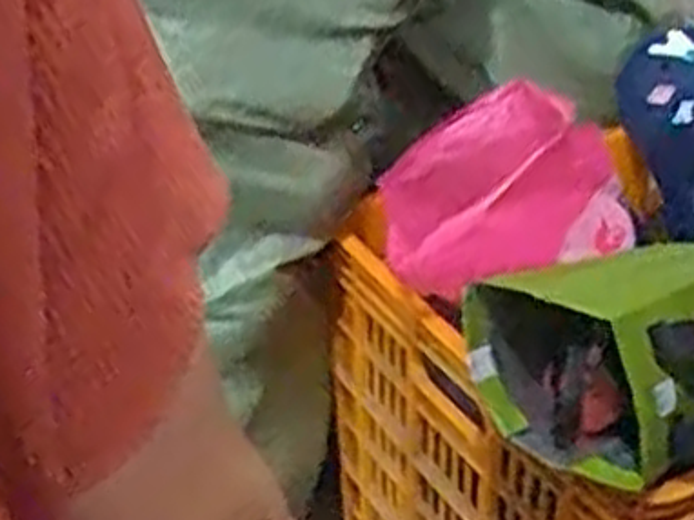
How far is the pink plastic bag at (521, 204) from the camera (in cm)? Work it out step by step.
Edges: (385, 242), (616, 172)
True size: about 18.9 cm
Apparent size = sqrt((616 - 385)^2 + (242 - 172)^2) = 241 px
Focal length: about 1210 px
Depth = focal length * true size / apparent size = 1210 * 18.9 / 241 = 94.9 cm
